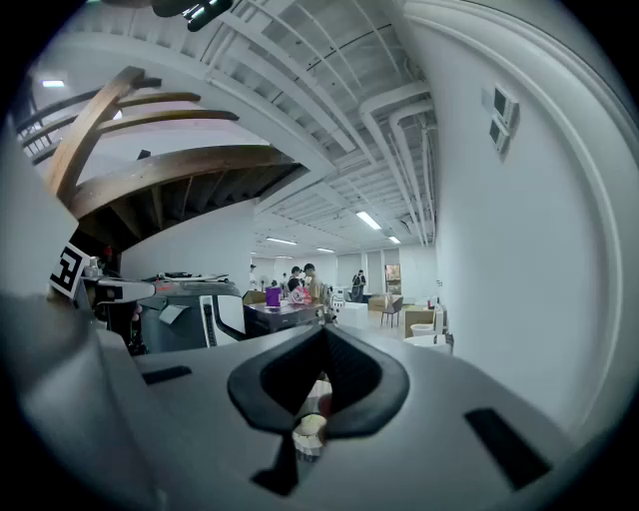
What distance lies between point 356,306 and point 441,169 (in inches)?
137.46

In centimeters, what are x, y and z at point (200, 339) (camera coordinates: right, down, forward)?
(-68.6, 49.7, 62.3)

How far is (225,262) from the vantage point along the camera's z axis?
6.329 ft

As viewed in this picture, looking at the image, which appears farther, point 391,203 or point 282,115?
point 391,203

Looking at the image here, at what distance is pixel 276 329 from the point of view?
3.209 feet

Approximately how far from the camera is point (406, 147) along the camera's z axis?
108.9cm

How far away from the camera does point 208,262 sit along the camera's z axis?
1725 mm

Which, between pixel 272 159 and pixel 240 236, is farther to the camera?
pixel 240 236

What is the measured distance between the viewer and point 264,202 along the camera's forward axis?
7.751 ft

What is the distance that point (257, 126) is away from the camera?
3.266ft

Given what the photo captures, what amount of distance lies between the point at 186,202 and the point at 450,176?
8.369 feet

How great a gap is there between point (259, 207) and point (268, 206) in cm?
17.4

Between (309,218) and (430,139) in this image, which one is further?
(309,218)

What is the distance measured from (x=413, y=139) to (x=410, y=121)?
0.502 m

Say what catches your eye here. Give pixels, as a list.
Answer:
- basket [308,426]

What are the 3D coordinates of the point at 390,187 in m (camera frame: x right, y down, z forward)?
(1.139, -1.074, 2.299)

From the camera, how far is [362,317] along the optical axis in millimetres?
3734

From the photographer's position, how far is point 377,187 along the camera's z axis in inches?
91.67
